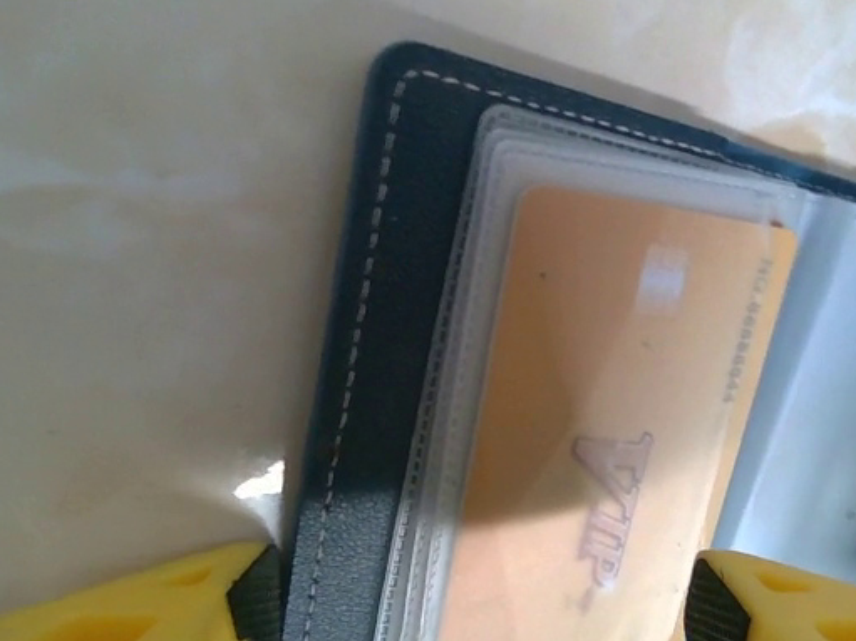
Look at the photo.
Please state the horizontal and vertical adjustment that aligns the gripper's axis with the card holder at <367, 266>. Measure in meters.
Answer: left 0.015 / up 0.044
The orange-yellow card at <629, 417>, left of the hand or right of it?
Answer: right
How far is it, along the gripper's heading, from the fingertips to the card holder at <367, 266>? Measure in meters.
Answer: 0.008
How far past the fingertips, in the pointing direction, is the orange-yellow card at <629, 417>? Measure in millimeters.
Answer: 17
